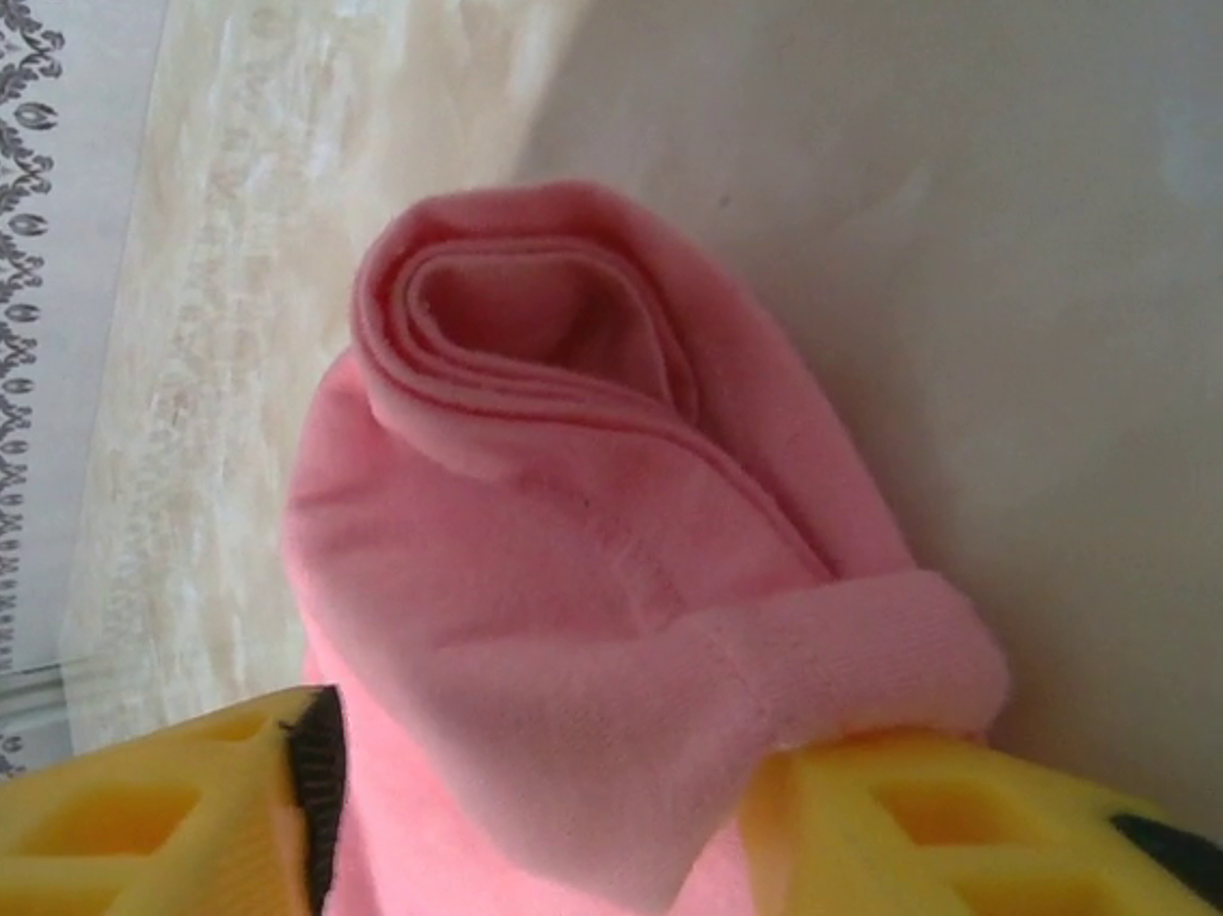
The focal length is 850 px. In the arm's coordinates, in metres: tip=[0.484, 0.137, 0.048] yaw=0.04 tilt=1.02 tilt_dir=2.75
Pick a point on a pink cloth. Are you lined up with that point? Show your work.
Pink cloth: at (601, 564)
Where the gripper would land if lowered vertically: (537, 727)
Gap right in the image ≈ 0.003 m
Gap up in the image ≈ 0.017 m
Image right, in the arm's axes = (cos(yaw), sin(yaw)) = (cos(0.04), sin(0.04)) = (0.999, 0.040)
Image up, in the arm's axes = (-sin(yaw), cos(yaw)) = (-0.040, 0.999)
Move = gap right × image right + gap up × image up = 0.003 × (0.999, 0.040) + 0.017 × (-0.040, 0.999) = (0.002, 0.017) m
Target = tip + move = (0.484, 0.137) + (0.002, 0.017) = (0.486, 0.154) m
Distance to move = √(0.002² + 0.017²) = 0.017 m
Lined up (within 0.02 m)? 0.017 < 0.02, so yes
